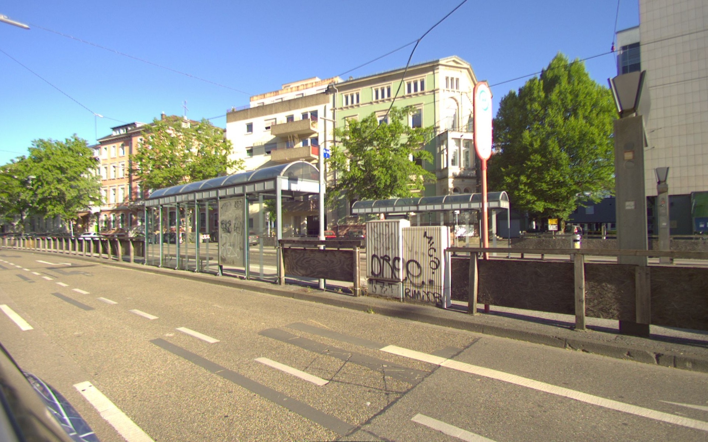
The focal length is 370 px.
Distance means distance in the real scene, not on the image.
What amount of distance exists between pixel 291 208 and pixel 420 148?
14416mm

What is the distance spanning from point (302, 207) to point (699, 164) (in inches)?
1331

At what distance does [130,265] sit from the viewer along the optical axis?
1445 cm

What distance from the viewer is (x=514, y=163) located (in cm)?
2984

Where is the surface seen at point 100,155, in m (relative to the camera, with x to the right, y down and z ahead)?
(-39.73, -9.94, 58.90)

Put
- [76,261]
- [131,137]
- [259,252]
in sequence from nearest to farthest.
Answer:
[259,252], [76,261], [131,137]

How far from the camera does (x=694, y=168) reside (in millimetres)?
29118

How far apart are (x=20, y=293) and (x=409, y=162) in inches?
1025

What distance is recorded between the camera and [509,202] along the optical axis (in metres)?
16.9

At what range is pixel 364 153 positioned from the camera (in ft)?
98.6

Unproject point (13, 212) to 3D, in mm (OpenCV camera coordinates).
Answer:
(-54334, -1122, 59611)

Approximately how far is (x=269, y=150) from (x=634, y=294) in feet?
134

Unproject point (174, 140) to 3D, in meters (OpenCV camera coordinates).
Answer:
(-20.36, -9.10, 43.17)

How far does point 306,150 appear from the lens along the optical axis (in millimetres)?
37799

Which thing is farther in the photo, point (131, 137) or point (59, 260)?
point (131, 137)

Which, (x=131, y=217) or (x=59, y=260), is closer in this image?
(x=59, y=260)

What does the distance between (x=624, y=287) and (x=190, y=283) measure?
9.59 metres

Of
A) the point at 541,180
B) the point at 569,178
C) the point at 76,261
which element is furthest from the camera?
the point at 569,178

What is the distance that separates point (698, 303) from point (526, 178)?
2497 centimetres

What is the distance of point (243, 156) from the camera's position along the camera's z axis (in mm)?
43863

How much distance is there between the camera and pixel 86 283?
1051 centimetres

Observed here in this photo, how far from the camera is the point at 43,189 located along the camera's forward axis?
48.5 m

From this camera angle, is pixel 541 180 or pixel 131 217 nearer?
pixel 541 180
